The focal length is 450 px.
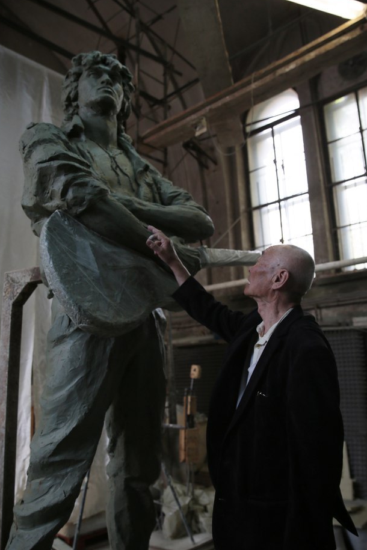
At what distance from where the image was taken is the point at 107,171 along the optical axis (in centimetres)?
189

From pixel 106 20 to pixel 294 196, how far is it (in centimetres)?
371

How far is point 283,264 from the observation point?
1.42 metres

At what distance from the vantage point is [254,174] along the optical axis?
6.81 m

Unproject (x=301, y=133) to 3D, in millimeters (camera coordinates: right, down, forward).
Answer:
(1654, -1982, 6275)

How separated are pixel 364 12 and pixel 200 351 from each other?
13.3 ft

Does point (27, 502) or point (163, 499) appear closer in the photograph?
point (27, 502)

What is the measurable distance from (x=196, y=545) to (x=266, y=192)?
487 centimetres

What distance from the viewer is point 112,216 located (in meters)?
1.59

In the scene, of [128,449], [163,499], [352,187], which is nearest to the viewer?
[128,449]

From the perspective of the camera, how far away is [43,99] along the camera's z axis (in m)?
3.85

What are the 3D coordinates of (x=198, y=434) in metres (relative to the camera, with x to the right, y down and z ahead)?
(0.13, 1.40, 3.86)

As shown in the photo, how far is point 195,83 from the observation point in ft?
22.3

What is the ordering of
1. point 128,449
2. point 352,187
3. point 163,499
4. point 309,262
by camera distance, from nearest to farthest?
point 309,262 → point 128,449 → point 163,499 → point 352,187

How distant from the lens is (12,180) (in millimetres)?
3481

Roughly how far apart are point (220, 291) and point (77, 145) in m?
4.66

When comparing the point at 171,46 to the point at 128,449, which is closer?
the point at 128,449

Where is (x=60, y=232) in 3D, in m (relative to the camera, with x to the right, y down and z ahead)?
(-0.41, -0.14, 1.50)

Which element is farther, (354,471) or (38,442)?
(354,471)

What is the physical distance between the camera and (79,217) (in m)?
1.57

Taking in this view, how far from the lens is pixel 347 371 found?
13.3 ft

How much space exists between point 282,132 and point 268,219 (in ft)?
4.19

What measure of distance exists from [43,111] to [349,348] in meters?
3.45
